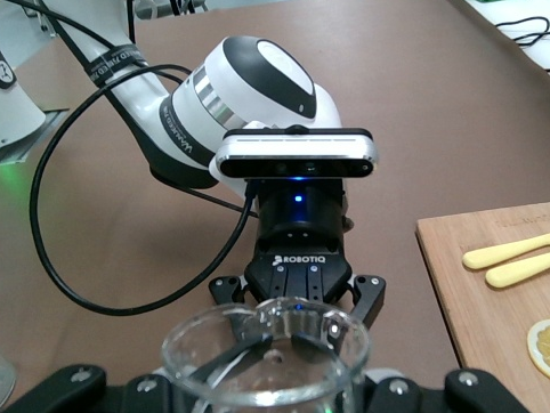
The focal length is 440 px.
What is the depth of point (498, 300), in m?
0.408
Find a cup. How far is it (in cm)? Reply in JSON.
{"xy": [266, 378], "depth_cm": 12.9}
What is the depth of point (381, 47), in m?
0.968
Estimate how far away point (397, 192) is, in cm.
57.4
